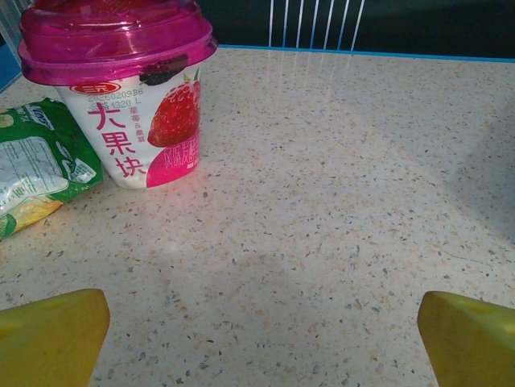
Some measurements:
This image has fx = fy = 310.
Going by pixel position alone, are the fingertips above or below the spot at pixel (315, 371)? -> above
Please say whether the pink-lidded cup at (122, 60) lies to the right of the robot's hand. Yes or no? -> no
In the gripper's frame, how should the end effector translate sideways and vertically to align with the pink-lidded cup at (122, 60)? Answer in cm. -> left by 6.6cm, up by 6.2cm
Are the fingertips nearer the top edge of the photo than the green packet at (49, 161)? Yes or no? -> no
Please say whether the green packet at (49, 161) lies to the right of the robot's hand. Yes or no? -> no
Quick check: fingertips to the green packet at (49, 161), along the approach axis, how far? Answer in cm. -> 11.6cm
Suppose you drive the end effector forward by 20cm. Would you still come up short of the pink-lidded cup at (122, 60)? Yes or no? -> no
